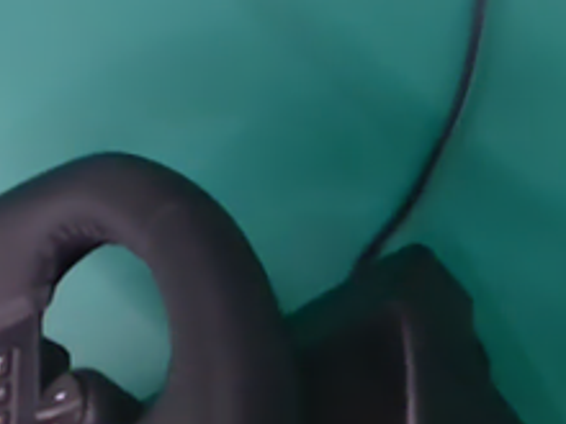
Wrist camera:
I need to know if the spot at [294, 3] is closer than 0.29 m to the camera. Reply YES or NO. NO
Depth to the spot at [358, 402], please. No need to be exact. 0.39 m
what is distance of the spot at [490, 322] to the camera
No need to be exact. 0.45 m
Depth estimate for the spot at [441, 183], please. No need to be exact. 0.44 m
